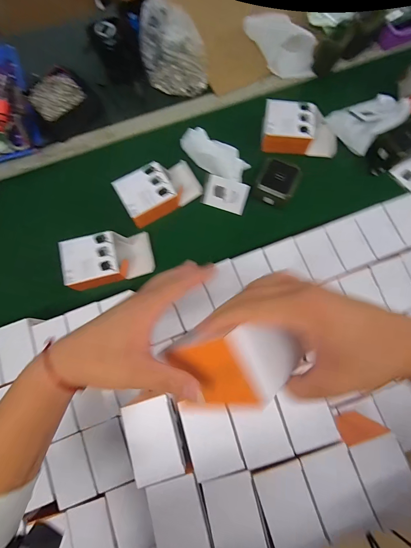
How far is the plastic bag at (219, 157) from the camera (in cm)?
66.8
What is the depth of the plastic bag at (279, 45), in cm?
75.3
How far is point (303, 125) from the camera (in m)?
0.68
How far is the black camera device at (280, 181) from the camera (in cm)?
67.7
